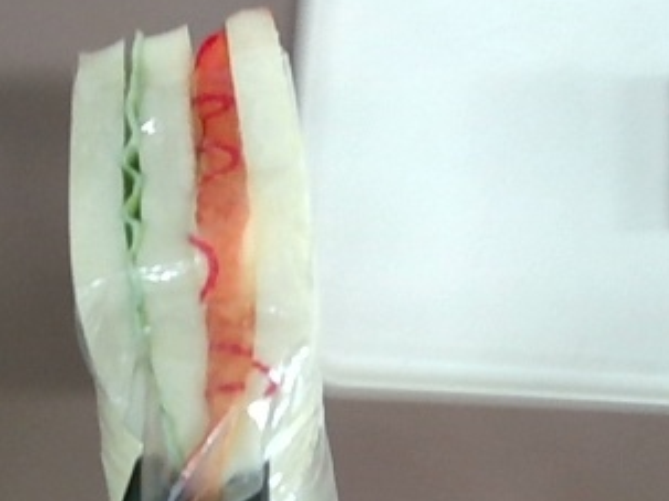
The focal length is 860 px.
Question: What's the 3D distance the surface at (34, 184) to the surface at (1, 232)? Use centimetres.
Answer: 3

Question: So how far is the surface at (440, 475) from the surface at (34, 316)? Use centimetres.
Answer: 22

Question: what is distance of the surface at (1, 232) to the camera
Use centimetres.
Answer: 40

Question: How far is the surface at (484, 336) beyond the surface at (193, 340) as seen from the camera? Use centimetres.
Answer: 29

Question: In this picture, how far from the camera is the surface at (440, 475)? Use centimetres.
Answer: 46

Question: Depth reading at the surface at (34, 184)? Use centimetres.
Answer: 40

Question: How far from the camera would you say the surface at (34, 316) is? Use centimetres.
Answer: 42

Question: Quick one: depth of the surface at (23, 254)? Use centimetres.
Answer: 41

